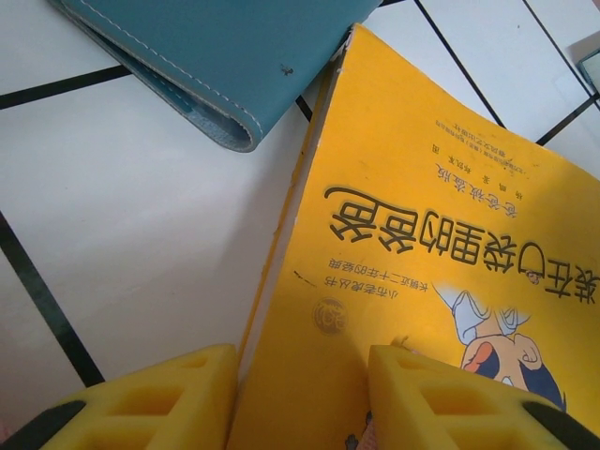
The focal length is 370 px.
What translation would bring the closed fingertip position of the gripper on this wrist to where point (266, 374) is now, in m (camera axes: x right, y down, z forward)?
(-0.009, 0.000, -0.008)

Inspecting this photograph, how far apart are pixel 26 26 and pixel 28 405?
3.96 inches

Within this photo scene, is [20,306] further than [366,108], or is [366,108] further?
[366,108]

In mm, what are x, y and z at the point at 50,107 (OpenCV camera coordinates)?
(-68, -33, 101)

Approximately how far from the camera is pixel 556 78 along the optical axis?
8.69 inches

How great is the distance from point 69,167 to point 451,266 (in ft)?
0.381

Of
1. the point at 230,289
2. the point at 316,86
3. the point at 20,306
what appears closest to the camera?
the point at 20,306

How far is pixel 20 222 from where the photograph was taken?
0.296 feet

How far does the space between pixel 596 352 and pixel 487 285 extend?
58 millimetres

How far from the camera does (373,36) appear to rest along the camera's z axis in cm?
13.3

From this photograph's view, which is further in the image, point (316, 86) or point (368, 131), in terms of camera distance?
point (316, 86)

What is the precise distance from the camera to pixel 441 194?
127mm

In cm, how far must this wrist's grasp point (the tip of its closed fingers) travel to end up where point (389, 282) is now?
3.3

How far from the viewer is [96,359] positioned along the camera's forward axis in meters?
0.088

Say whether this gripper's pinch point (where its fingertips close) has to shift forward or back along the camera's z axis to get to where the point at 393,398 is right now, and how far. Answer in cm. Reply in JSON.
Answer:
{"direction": "back", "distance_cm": 2.2}

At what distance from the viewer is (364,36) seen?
131mm

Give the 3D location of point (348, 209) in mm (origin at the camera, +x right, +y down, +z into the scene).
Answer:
(14, -5, 107)

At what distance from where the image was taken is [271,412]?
0.083 m

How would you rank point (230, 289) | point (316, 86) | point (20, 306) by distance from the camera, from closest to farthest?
point (20, 306)
point (230, 289)
point (316, 86)

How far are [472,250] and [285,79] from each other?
8.4 centimetres

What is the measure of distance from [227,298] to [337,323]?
32 millimetres

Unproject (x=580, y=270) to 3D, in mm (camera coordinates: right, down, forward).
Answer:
(115, 18, 149)

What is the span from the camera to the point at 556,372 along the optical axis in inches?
4.96

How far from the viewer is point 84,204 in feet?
0.319

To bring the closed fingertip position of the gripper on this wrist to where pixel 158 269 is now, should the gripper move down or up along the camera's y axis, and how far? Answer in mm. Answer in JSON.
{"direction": "up", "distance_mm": 23}

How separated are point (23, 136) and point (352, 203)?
90 mm
